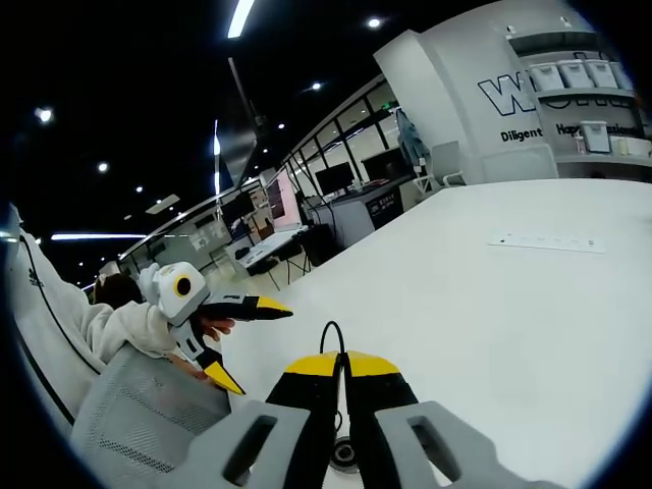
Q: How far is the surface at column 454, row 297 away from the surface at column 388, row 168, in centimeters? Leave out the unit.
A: 246.3
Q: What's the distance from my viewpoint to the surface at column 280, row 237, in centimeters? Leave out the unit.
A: 82.3
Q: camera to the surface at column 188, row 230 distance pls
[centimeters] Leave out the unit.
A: 443.5
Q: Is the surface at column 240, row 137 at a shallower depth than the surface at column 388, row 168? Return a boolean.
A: True
